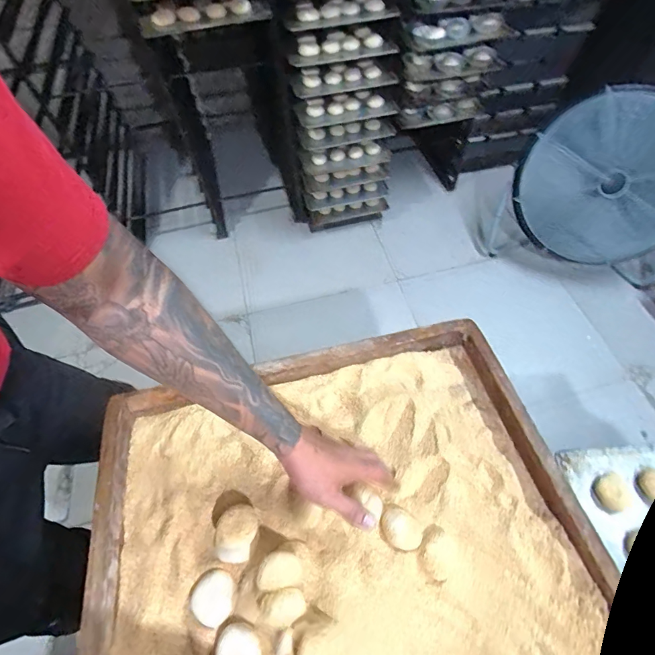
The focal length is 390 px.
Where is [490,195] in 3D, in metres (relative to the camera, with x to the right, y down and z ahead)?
(0.645, -0.522, 1.541)

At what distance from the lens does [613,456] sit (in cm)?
60.7

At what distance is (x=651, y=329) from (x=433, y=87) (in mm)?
1006

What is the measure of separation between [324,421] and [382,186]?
3.668ft

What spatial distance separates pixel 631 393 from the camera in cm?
111.9

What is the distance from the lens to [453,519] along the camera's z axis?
19.51 inches

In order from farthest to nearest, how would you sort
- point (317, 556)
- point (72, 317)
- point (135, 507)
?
point (135, 507) → point (317, 556) → point (72, 317)

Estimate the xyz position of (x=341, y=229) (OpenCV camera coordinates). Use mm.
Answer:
(58, -414, 1640)

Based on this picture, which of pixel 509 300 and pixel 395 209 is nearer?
pixel 509 300

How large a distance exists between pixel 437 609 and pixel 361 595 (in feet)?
0.320

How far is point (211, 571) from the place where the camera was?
1.560 ft

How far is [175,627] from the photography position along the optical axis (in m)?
0.451

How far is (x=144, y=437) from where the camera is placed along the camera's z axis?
592 millimetres

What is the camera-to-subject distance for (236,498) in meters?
0.521

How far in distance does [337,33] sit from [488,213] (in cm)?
83.5

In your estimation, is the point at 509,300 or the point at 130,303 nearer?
the point at 130,303

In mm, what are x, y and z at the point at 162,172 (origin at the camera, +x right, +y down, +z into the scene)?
(-787, -739, 1850)

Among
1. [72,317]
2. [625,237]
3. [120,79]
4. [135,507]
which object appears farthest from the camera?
[120,79]

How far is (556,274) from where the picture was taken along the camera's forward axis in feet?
4.514

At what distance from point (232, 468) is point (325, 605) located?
21.4cm

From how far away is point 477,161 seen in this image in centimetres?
166.5

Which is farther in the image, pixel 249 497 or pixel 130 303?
pixel 249 497

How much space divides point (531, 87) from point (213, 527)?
1.648 meters
